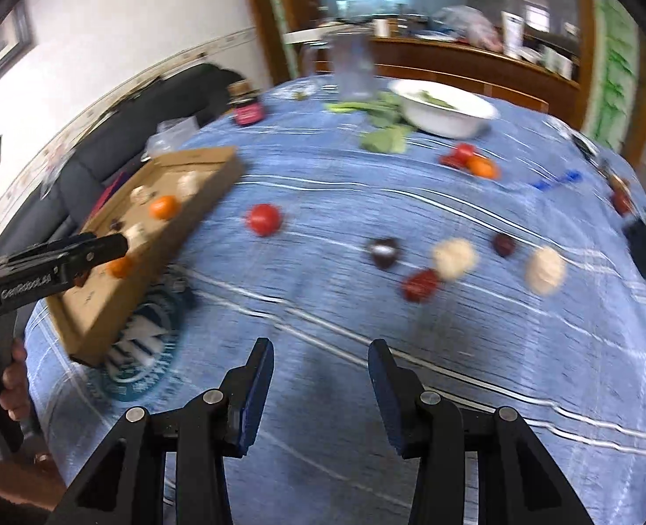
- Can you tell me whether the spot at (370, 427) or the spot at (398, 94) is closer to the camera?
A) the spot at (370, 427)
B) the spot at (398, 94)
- A
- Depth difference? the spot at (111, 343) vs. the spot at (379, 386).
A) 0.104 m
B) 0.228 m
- A
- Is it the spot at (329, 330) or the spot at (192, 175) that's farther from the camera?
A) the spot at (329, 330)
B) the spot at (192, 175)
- B
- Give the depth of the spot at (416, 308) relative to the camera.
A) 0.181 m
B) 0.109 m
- A
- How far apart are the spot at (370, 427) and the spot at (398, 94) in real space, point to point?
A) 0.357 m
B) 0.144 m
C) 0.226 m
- A
